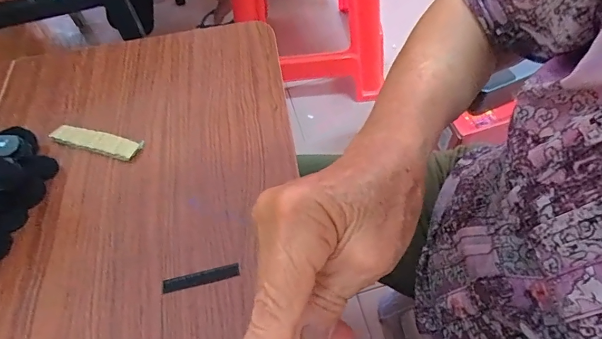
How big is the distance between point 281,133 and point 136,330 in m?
0.19

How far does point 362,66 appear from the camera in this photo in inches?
39.60

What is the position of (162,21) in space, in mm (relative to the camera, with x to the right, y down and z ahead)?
(-518, -553, 1485)

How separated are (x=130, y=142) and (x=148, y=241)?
101 millimetres

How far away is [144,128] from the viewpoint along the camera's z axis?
1.186 ft

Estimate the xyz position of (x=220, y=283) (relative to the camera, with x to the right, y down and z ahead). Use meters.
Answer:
(-0.057, 0.081, 0.282)

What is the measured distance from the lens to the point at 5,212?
1.050 feet

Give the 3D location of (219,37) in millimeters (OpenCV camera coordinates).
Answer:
(-90, -145, 437)

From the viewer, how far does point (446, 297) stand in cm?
31.8

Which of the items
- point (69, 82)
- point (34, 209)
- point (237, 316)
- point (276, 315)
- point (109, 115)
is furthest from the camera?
point (69, 82)

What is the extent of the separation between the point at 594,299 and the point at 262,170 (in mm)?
234

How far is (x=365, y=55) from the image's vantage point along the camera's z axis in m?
0.98

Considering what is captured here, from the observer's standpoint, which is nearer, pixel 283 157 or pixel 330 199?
pixel 330 199

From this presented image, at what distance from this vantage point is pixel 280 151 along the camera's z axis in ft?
1.13

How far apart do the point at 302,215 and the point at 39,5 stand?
0.62 m

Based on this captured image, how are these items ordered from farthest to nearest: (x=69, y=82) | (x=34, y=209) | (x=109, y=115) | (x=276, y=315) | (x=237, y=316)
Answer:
(x=69, y=82), (x=109, y=115), (x=34, y=209), (x=237, y=316), (x=276, y=315)

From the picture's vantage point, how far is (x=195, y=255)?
0.29 metres

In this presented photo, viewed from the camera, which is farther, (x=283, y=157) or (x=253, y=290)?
(x=283, y=157)

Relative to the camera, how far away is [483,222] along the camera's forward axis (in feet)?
0.97

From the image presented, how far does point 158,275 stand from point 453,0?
30.5 centimetres

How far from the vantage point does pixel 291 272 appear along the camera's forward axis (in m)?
0.16

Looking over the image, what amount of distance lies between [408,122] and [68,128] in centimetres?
31.5
